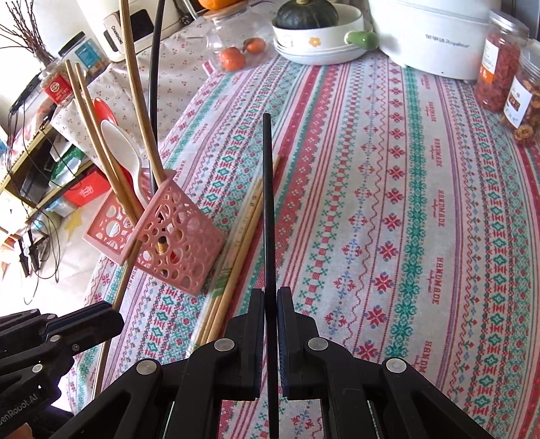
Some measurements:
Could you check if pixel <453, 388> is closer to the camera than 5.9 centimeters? no
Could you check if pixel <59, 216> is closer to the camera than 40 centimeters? no
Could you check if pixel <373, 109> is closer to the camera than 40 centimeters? yes
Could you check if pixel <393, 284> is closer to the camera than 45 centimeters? yes
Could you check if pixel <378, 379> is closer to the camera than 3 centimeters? no
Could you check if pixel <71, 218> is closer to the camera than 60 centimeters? no
